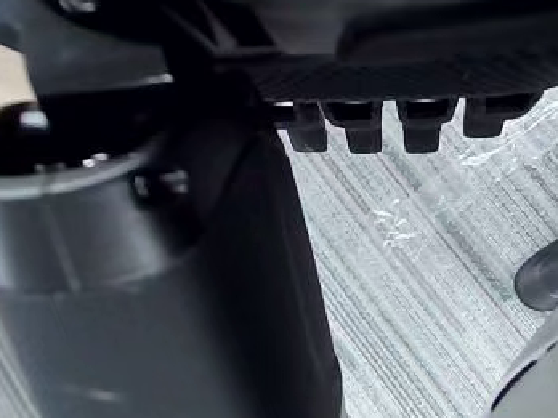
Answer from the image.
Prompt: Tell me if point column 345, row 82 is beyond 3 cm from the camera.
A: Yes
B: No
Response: A

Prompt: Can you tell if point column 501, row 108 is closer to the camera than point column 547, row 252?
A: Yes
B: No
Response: A

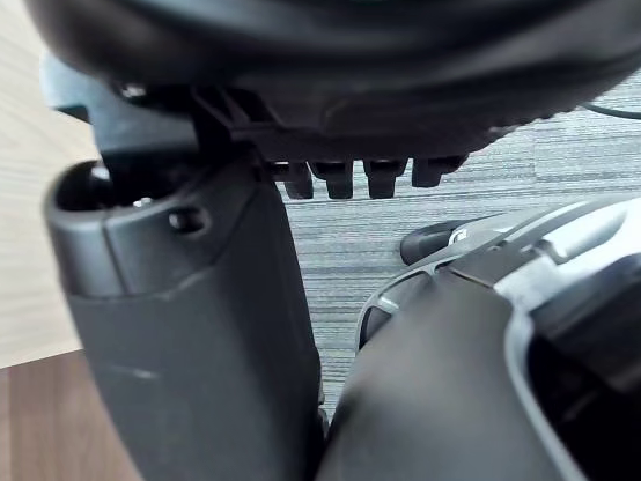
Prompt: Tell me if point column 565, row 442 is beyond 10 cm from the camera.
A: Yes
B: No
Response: B

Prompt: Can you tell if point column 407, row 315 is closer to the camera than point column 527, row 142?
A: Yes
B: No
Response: A

